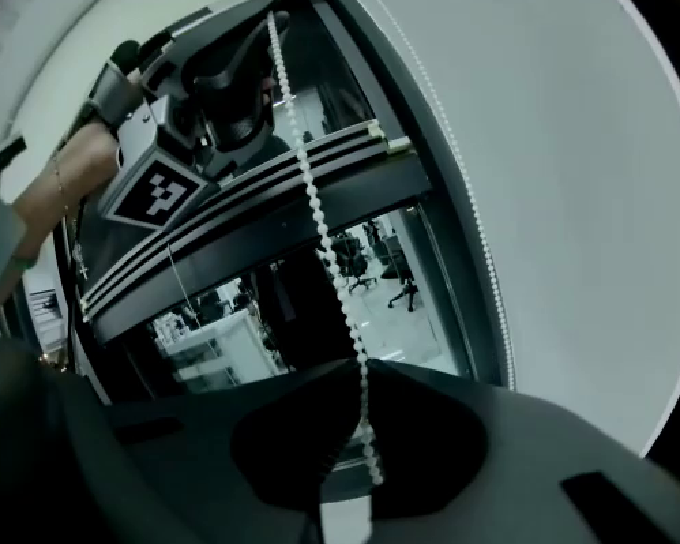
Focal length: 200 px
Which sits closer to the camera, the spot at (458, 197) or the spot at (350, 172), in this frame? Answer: the spot at (458, 197)
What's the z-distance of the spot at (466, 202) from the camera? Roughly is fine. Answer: 24 centimetres
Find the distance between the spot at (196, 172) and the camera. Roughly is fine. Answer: 11 centimetres
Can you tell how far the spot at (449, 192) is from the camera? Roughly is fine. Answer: 24 centimetres
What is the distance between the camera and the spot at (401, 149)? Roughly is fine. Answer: 26 centimetres
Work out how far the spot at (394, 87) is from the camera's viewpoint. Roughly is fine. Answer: 22 centimetres
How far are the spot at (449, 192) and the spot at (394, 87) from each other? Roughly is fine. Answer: 17 centimetres
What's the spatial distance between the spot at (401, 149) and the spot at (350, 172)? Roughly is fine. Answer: 8 centimetres
